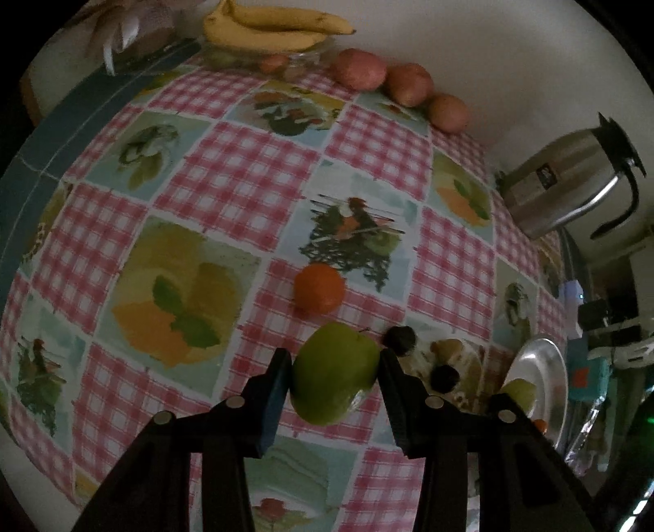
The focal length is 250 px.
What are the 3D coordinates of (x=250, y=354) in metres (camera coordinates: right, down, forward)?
(-0.060, 0.049, 0.176)

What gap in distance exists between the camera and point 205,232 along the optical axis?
187 millimetres

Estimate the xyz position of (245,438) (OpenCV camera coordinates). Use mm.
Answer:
(-25, 44, 61)

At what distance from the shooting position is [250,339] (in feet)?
0.587

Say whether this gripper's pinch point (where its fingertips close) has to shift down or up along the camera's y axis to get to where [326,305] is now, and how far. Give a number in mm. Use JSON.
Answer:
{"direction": "up", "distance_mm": 22}

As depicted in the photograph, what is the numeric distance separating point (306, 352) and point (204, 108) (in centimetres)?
29.7

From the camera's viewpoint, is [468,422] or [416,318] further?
[416,318]

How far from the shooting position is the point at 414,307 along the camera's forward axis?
22.6cm

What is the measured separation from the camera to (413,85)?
10.78 inches

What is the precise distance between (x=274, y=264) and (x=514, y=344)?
30.6 cm

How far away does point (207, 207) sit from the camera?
192 millimetres

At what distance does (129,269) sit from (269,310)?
12.8cm

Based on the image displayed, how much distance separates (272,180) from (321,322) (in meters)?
0.138

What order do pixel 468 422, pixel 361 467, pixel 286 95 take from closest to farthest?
1. pixel 468 422
2. pixel 361 467
3. pixel 286 95

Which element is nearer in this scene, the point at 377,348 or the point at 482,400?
the point at 377,348

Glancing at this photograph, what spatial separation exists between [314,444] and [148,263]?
198 mm

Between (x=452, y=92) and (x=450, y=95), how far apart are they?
0.133 feet

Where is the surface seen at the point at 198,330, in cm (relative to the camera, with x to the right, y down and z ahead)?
(-10.0, 3.2, 16.9)

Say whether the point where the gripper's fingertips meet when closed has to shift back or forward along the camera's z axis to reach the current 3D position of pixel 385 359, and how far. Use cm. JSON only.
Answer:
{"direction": "back", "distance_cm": 2.4}

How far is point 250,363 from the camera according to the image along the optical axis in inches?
6.87

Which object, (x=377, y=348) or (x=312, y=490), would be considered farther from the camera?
(x=312, y=490)

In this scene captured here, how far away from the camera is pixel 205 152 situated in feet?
0.666

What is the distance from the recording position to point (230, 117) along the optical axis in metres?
0.219

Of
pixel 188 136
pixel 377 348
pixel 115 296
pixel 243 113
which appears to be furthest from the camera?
pixel 243 113

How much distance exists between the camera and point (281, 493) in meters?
0.148

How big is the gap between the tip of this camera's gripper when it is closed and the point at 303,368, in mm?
28

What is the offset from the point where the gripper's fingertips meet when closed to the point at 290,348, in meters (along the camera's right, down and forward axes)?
(-0.031, 0.011, 0.055)
